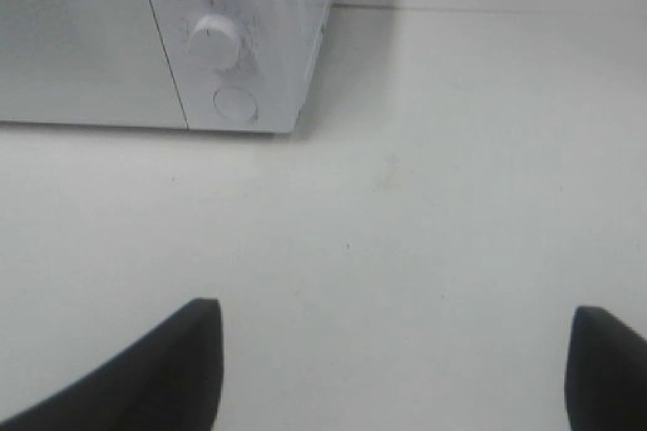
Sideways, where's the microwave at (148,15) compared to the fingertips in centimeters? -> left: 18.1 centimeters
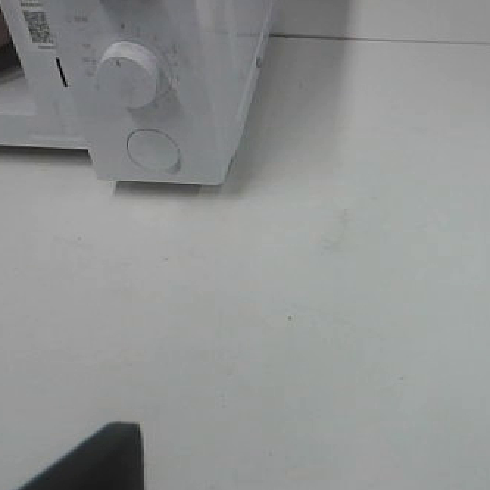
Sideways, where's the microwave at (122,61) compared to the fingertips in centimeters? -> left: 13.2 centimeters
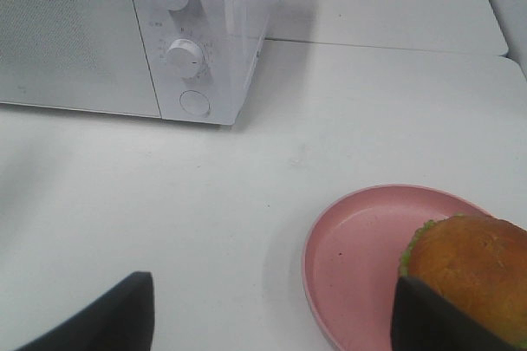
Sideways, where's the plate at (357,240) compared to the fingertips in centimeters? -> right: 8.2 centimeters
